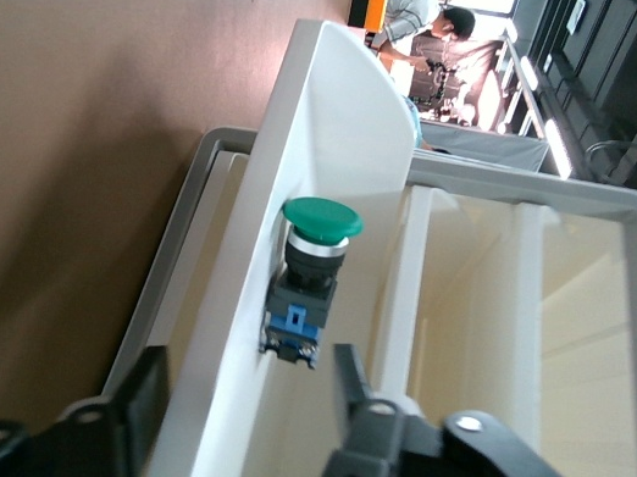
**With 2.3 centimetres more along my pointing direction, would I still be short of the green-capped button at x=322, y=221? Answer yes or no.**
Yes.

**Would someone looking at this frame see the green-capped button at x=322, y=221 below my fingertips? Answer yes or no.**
No.

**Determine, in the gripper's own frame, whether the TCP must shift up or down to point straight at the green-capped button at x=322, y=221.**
Up.

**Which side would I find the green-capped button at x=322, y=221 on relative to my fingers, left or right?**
Right.

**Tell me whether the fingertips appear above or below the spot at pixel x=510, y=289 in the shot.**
Below.

